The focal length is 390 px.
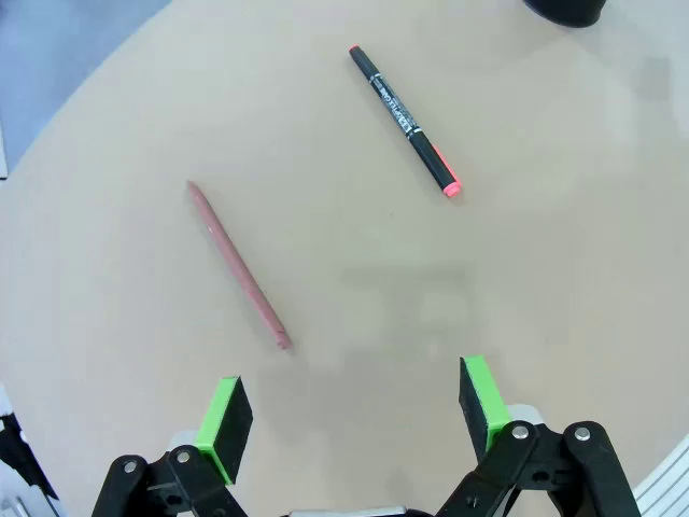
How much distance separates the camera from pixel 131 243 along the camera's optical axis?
284 mm

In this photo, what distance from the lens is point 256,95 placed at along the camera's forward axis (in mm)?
279

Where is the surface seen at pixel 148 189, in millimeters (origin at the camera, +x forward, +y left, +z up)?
(287, 160, 64)

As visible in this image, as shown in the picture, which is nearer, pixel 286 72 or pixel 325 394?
pixel 325 394

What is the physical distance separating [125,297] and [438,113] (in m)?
0.28

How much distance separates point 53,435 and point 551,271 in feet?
1.50

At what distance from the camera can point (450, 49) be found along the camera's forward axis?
0.26m

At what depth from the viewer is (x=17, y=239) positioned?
1.030 ft

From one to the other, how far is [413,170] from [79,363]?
31.9 cm

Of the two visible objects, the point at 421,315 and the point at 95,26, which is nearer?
the point at 421,315

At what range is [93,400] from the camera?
0.911 feet

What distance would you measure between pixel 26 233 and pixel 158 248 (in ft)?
0.64

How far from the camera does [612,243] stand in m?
0.23

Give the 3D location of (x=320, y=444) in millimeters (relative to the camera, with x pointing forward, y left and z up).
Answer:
(245, 17, -118)

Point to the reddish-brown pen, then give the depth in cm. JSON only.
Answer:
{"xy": [237, 265], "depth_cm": 26.4}

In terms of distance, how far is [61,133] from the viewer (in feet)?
1.04

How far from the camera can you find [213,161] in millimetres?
279

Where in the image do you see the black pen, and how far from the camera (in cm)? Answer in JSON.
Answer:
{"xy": [402, 111], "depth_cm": 24.9}

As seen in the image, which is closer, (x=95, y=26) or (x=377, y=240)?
(x=377, y=240)
